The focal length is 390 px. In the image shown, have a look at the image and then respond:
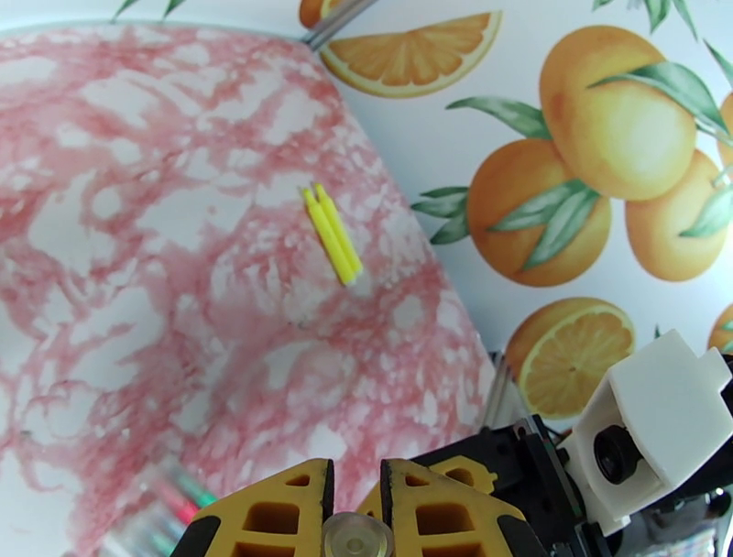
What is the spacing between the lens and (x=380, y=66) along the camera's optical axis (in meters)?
0.625

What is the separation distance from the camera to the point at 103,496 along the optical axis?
17.0cm

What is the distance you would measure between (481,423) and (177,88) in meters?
0.620

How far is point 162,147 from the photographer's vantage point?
0.304 meters

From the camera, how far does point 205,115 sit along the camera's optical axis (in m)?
0.358

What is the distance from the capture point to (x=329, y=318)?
15.62 inches

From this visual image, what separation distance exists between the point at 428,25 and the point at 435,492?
69.8cm

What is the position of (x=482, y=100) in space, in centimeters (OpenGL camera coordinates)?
(20.8, 30.8, -57.6)

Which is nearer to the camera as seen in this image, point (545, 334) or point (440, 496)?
point (440, 496)

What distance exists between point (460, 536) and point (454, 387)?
0.512 meters

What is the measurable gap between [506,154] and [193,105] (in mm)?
491

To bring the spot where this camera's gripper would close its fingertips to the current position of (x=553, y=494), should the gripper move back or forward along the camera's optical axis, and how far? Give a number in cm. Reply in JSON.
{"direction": "forward", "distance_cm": 2.9}

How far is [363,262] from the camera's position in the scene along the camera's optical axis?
478 millimetres

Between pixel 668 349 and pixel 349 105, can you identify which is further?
pixel 349 105

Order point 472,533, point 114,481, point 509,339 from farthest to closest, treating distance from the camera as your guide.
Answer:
point 509,339, point 114,481, point 472,533

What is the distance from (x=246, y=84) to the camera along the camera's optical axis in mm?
428

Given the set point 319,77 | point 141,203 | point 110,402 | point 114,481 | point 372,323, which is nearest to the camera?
point 114,481

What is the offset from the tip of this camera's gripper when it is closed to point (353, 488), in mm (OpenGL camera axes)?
(-7, -145, -240)

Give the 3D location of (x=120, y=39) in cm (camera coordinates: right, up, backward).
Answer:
(-25.6, 26.1, -28.6)

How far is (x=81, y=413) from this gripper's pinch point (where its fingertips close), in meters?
0.202

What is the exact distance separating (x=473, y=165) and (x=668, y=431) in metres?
0.630

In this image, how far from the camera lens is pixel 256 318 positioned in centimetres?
32.5

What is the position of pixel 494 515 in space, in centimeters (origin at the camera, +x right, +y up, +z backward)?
(2.6, -4.4, -6.0)

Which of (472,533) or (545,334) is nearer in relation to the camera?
(472,533)

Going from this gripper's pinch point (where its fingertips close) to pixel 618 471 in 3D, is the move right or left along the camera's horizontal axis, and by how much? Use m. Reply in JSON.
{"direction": "right", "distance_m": 0.073}

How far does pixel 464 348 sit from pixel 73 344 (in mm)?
554

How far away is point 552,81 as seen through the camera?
0.504m
